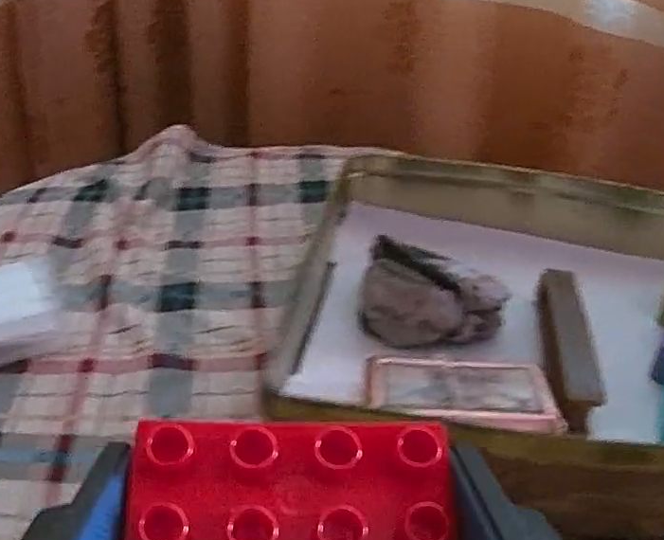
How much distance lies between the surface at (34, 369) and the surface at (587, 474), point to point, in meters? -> 0.232 m
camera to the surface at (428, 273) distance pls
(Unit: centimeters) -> 24.6 cm
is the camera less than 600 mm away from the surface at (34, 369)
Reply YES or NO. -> YES
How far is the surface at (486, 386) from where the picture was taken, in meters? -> 0.210 m
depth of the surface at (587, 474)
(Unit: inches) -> 6.3 in
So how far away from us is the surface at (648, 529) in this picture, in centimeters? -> 17.3 cm
